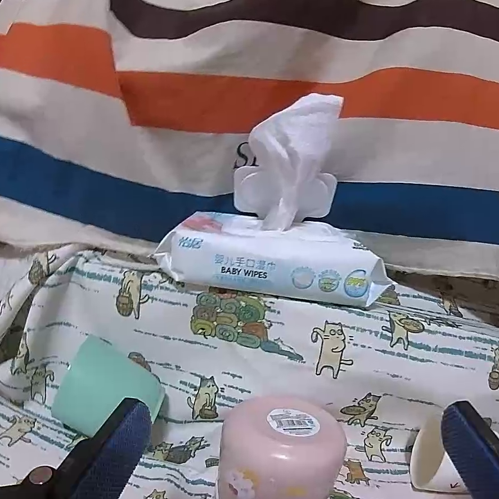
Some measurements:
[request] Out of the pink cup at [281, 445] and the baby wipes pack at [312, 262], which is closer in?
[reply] The pink cup is nearer the lens.
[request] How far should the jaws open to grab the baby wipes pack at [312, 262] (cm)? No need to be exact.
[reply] That'd be about 6 centimetres.
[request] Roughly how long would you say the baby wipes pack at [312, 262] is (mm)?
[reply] Estimated 205 millimetres.
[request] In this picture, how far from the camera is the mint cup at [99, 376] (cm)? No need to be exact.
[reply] Around 26 centimetres.
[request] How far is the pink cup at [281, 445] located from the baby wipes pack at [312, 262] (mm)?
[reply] Around 164 millimetres.
